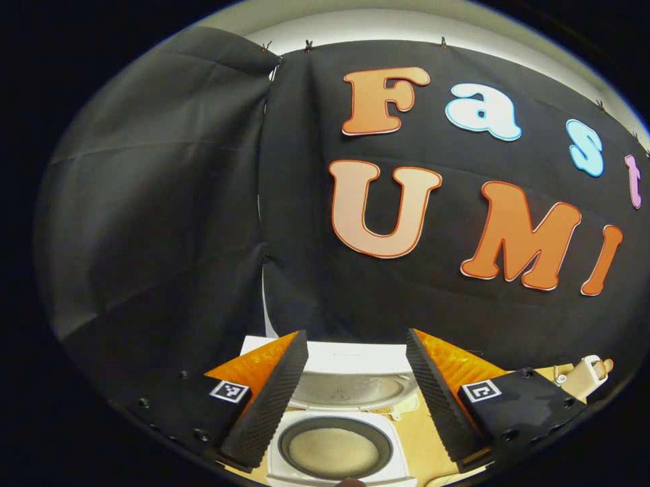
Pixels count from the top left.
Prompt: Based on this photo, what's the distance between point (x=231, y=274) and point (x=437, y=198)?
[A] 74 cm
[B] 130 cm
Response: A

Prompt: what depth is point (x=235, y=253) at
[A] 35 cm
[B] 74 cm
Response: B

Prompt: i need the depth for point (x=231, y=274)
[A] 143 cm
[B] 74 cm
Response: B

